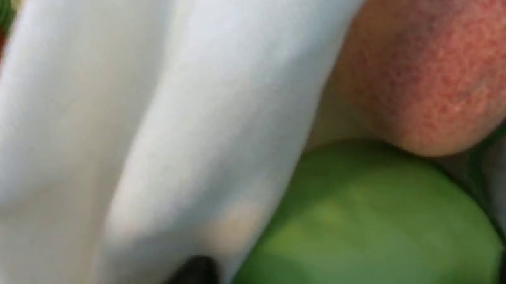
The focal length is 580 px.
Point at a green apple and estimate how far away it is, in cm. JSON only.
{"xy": [362, 239], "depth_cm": 10.6}
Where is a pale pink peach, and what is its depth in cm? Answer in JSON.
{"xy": [491, 23], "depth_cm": 10.0}
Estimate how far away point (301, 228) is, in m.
0.107
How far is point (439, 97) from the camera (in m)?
0.106
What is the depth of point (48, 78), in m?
0.093
